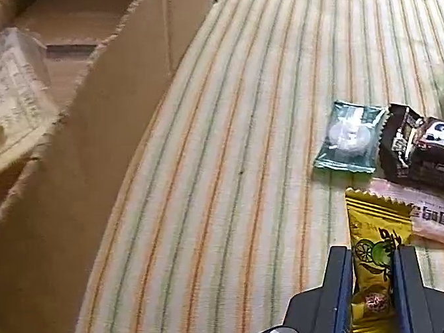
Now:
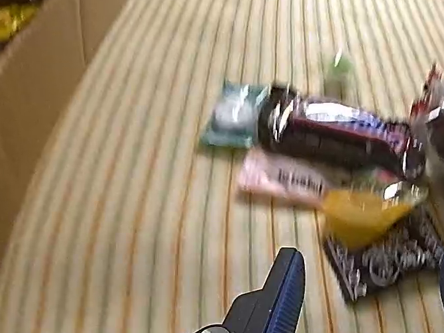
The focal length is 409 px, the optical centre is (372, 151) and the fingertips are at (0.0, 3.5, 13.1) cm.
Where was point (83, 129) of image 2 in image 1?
[174, 151]
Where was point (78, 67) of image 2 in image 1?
[163, 79]
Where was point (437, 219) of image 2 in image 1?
out of view
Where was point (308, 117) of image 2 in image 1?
[438, 142]
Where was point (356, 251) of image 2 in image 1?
out of view
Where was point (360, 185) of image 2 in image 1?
out of view
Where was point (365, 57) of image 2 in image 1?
out of view
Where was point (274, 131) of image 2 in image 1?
[399, 158]
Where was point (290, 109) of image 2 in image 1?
[415, 132]
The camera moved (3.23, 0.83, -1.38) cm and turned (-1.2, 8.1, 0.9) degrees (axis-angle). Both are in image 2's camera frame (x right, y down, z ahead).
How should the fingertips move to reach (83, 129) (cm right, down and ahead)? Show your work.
In image 1: (174, 151)
Lens distortion: too large to triangulate
Depth by eye ≈ 16.2 cm
Right of the camera ≈ -14.0 cm
Down from the camera ≈ -1.1 cm
Offset = (right, down, depth) − fingertips = (-14.0, -1.1, 16.2) − (0.0, 3.5, 13.1) = (-14.0, -4.6, 3.1) cm
If I closed now, would that point be between the fingertips? no
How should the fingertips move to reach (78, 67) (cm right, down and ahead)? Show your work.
In image 1: (163, 79)
Lens distortion: too large to triangulate
Depth by eye ≈ 17.3 cm
Right of the camera ≈ -15.7 cm
Down from the camera ≈ -4.5 cm
Offset = (right, down, depth) − fingertips = (-15.7, -4.5, 17.3) − (0.0, 3.5, 13.1) = (-15.7, -8.0, 4.2) cm
If I closed now, would that point be between the fingertips? no
